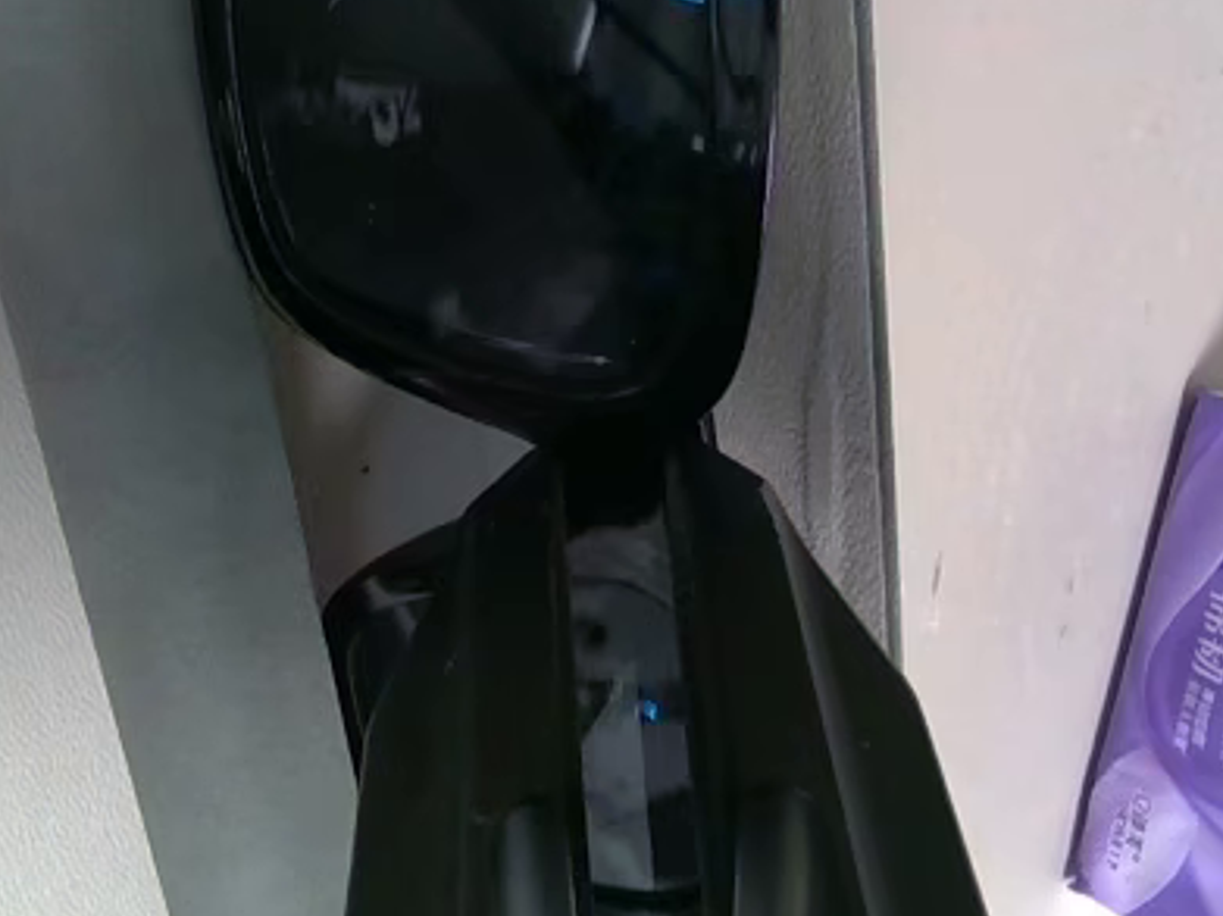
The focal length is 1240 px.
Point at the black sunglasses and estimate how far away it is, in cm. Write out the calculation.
Pixel: (486, 79)
Endpoints: (201, 57), (777, 57)
Size in the image = 777 - 201 = 576 px
Real size ≈ 5.3 cm
Distance from the camera = focal length × real size / size in the image = 1240 × 5.3 / 576 = 11.4 cm
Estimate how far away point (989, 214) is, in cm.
23.4
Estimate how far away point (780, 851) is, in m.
0.080
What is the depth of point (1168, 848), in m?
0.264
